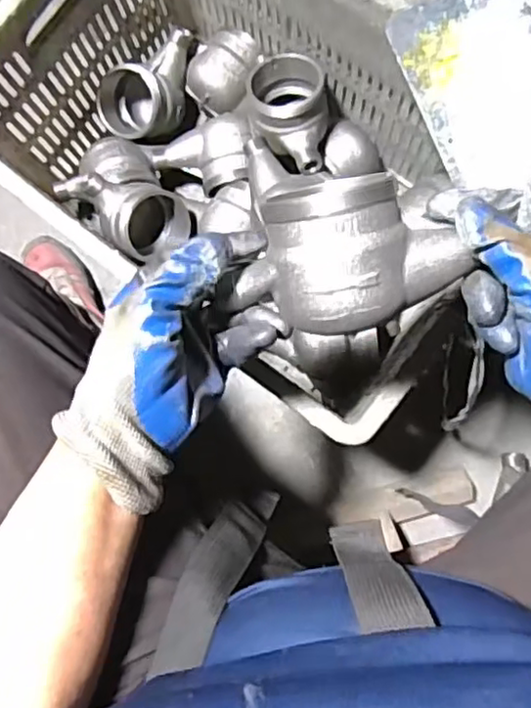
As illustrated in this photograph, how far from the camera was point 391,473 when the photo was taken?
0.753 meters

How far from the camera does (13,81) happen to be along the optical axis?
0.605m

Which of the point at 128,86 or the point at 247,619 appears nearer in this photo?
the point at 247,619

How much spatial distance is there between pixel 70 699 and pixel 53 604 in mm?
43

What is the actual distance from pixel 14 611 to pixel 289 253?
0.226m

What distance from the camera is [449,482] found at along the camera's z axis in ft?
2.411

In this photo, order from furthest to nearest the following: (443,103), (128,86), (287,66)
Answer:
(128,86), (287,66), (443,103)

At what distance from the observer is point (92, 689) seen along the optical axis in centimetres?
32.5

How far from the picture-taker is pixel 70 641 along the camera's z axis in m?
0.307

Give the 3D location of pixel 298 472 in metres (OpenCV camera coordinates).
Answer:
(0.038, 0.138, 0.762)

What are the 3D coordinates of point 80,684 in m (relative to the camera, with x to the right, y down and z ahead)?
(-0.088, 0.157, 0.313)

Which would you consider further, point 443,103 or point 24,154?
point 24,154

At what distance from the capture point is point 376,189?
1.134ft

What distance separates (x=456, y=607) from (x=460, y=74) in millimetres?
406

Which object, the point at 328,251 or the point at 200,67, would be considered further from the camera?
the point at 200,67

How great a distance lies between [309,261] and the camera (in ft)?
1.131

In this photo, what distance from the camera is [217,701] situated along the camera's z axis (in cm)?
22.3

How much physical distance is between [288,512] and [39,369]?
1.500ft

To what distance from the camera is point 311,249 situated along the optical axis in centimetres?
34.4

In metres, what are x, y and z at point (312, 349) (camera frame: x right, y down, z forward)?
(0.048, -0.005, 0.662)

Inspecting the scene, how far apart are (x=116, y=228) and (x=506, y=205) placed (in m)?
0.427

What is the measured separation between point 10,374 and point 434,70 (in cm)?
40.3

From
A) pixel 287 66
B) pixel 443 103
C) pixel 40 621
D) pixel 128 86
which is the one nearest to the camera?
pixel 40 621
